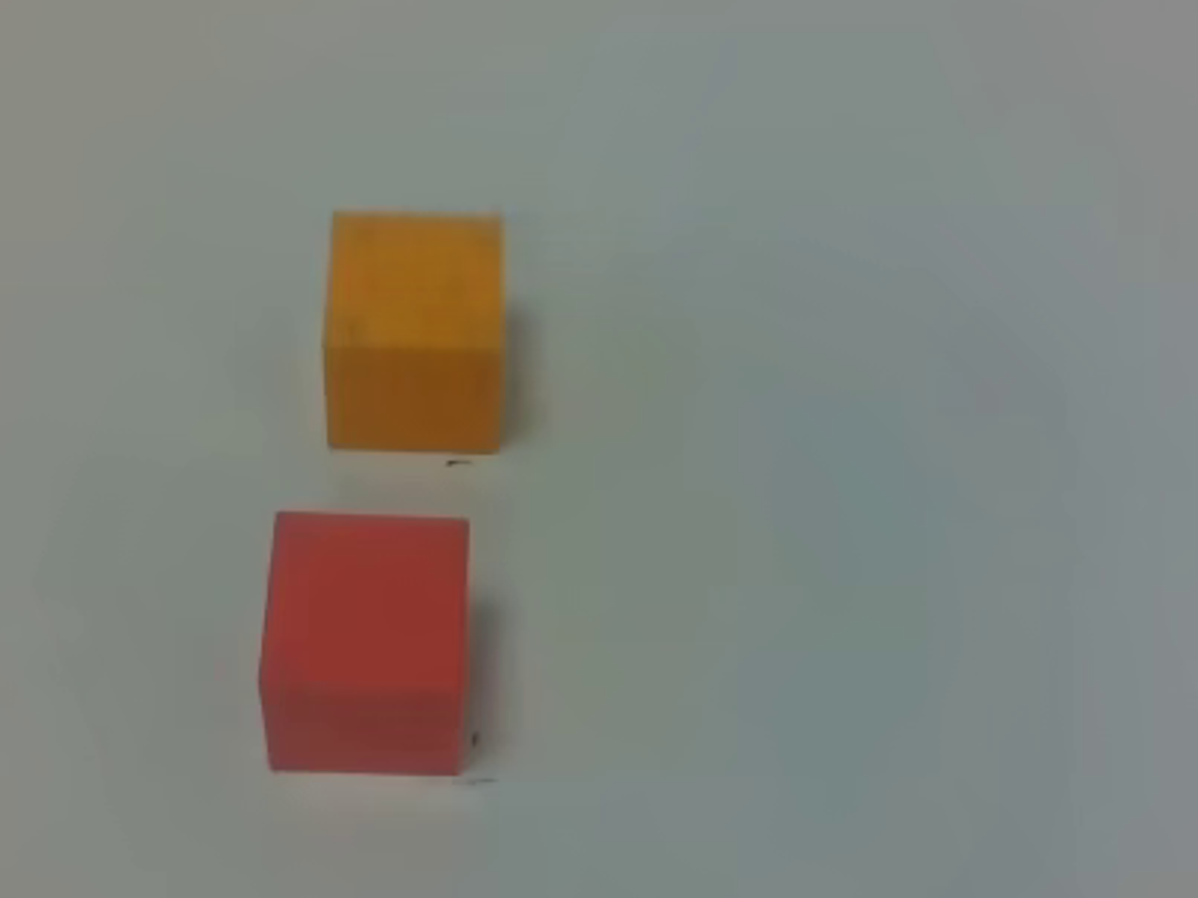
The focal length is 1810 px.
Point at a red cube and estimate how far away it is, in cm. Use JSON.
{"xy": [364, 628], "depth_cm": 36.3}
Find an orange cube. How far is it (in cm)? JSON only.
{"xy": [411, 328], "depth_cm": 41.1}
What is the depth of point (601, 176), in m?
0.51
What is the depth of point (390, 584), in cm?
37.0
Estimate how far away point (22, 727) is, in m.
0.39
